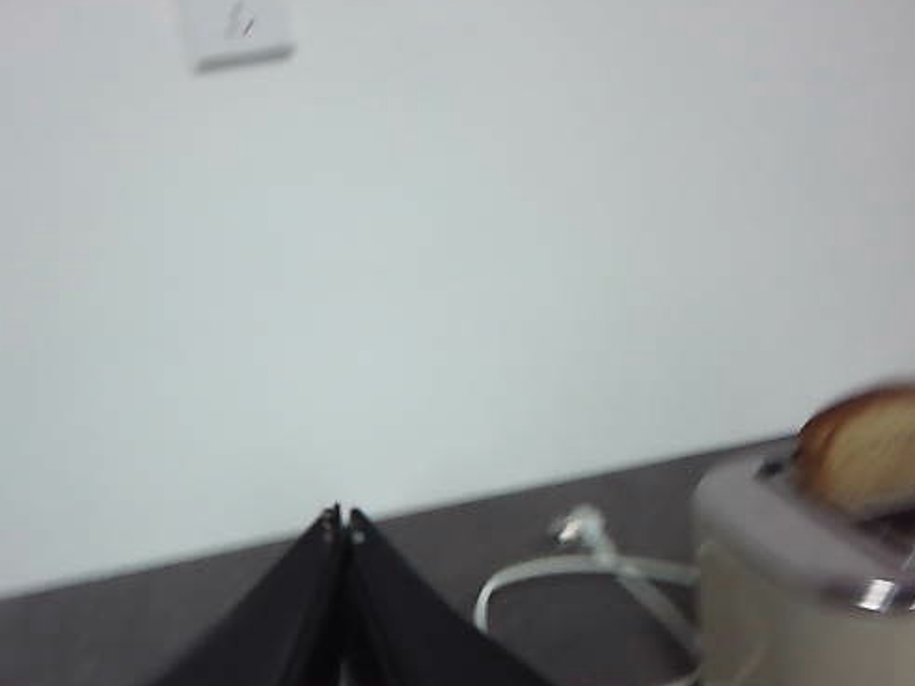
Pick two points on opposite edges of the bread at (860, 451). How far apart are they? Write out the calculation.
Physical span ≈ 6.8 cm
Edge pixels: (860, 394), (860, 513)
Apparent span = 513 - 394 = 119 px
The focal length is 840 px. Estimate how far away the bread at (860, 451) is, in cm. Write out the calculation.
Depth = focal length · physical span / apparent span = 840 · 6.8 / 119 = 48.0 cm
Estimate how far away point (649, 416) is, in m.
0.897
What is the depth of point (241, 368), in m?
0.800
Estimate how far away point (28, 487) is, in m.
0.797
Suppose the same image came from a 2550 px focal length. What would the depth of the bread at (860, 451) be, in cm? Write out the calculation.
Depth = focal length · physical span / apparent span = 2550 · 6.8 / 119 = 145.7 cm
